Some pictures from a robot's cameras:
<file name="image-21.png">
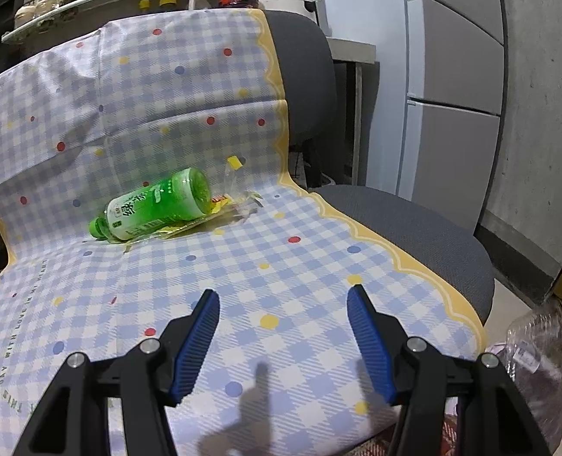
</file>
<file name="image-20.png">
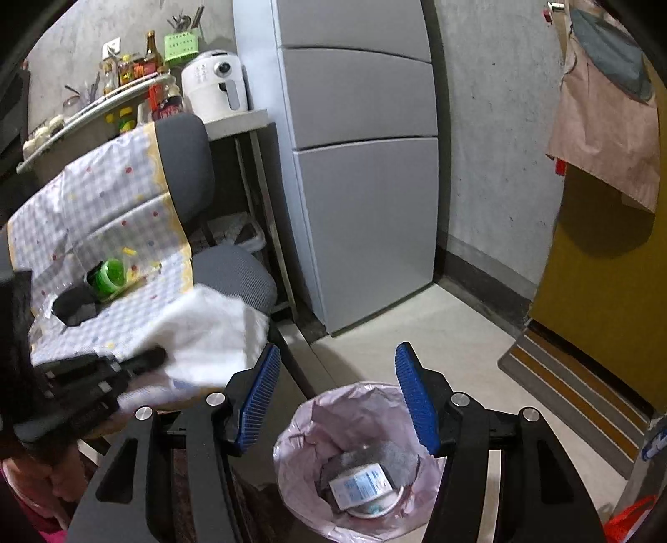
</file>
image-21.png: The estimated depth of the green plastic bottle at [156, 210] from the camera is 32.3cm.
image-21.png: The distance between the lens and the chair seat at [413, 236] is 29.7cm.
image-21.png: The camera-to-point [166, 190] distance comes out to 31.6cm.
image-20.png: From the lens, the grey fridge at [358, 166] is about 62.7cm away.
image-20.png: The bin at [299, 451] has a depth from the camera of 34.0cm.
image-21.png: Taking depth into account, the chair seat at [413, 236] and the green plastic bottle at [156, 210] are 32.8cm apart.
